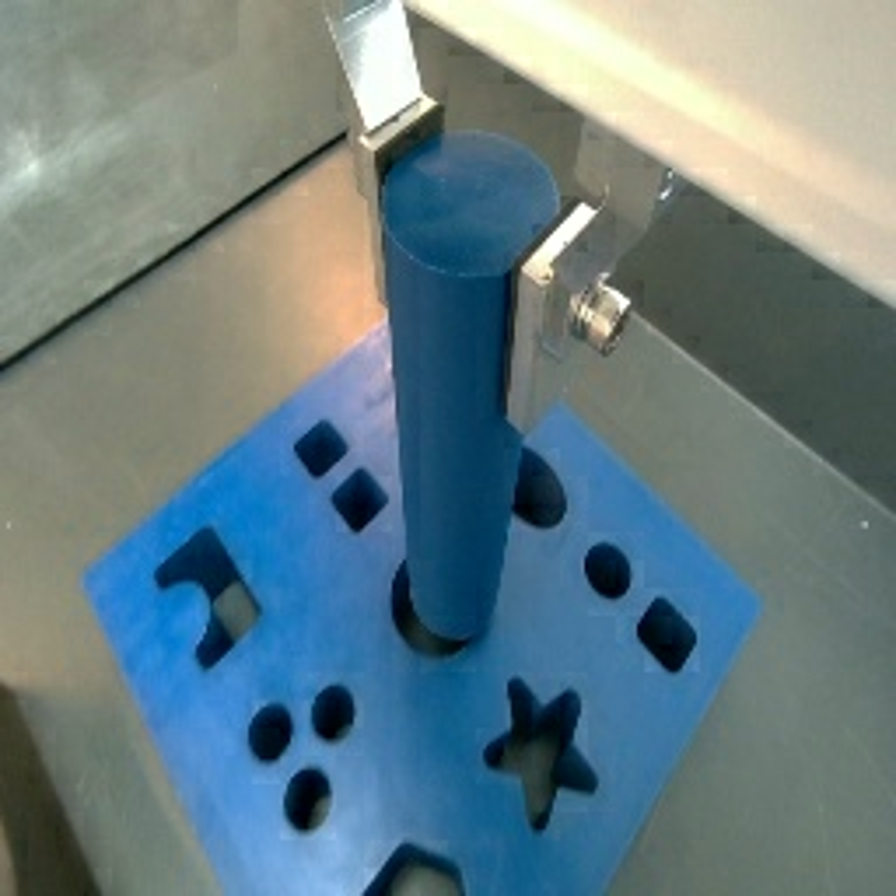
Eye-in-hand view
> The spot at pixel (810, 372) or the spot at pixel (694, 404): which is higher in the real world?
The spot at pixel (810, 372).
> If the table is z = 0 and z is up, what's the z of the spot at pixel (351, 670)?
Roughly 5.0cm.
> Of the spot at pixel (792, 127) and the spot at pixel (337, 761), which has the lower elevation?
The spot at pixel (337, 761).
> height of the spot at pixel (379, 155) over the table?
Roughly 21.5cm.
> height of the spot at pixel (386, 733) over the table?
Roughly 5.0cm.
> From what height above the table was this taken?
Roughly 28.4cm.
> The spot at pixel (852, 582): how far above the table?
Roughly 0.0cm.
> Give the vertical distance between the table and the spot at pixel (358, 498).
Roughly 3.4cm.
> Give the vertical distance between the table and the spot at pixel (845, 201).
Roughly 24.3cm.
